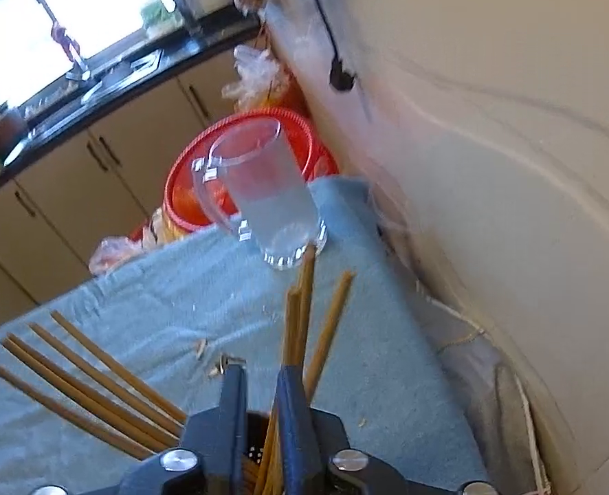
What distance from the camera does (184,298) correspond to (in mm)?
503

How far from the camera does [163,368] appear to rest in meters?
0.430

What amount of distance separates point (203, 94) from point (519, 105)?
128.3 centimetres

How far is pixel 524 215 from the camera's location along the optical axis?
0.317m

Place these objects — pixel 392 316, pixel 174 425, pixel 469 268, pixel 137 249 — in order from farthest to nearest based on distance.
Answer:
pixel 137 249 → pixel 469 268 → pixel 392 316 → pixel 174 425

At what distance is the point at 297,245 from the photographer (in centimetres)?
47.8

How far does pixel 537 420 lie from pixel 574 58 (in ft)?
1.324

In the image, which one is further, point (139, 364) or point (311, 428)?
point (139, 364)

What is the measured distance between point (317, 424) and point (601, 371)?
289mm

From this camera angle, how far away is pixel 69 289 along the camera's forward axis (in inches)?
66.14

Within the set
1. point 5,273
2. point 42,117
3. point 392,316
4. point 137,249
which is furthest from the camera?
point 42,117

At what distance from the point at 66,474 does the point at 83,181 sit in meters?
1.305

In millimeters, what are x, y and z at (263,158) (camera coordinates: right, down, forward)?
(-38, -86, 400)

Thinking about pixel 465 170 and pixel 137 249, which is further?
pixel 137 249

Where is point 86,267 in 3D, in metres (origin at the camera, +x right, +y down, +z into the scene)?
(-0.933, 0.081, 1.638)

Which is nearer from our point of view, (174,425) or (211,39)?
(174,425)

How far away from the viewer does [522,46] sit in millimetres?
217

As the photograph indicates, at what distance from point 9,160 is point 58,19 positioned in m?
0.737

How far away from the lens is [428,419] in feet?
1.005

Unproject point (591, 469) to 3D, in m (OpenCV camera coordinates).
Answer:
(0.289, 0.207, 0.297)

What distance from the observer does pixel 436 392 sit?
0.321 meters

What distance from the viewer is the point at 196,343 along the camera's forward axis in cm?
44.1

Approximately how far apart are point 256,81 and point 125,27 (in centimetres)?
101.3
